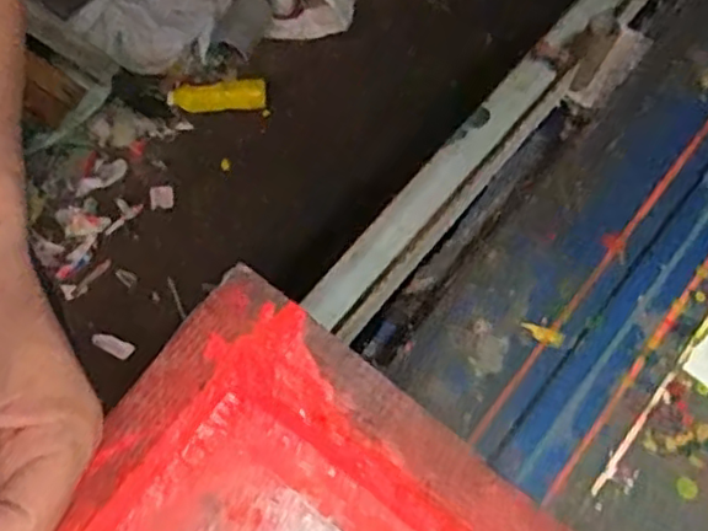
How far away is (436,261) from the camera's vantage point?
568mm

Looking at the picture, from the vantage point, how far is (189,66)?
1598 mm

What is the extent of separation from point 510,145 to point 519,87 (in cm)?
7.6

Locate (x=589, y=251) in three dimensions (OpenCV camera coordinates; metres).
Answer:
(0.144, -0.011, 0.490)

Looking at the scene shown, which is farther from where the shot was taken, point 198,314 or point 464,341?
point 464,341

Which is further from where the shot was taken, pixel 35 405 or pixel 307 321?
pixel 307 321

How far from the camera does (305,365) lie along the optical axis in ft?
1.168

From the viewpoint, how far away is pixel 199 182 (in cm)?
151.9

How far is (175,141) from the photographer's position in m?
1.506

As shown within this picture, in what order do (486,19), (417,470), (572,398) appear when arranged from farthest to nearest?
1. (486,19)
2. (572,398)
3. (417,470)

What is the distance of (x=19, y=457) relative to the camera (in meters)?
0.276

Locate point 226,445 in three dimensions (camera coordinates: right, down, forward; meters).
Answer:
(-0.064, 0.088, 0.377)

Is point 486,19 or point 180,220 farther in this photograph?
point 486,19

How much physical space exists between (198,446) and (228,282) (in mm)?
83

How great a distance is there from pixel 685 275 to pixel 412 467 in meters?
0.234

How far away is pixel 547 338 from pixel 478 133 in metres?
0.153

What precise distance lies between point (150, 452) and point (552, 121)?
1.257ft

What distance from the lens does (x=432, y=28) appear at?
1.780m

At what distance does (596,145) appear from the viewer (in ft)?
1.789

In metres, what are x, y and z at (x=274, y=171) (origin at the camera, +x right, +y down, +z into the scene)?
(-0.170, -0.201, 1.567)

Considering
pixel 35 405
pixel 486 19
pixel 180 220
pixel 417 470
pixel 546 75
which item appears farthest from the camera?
pixel 486 19

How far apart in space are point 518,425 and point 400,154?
126.5cm

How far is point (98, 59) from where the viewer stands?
1.305m
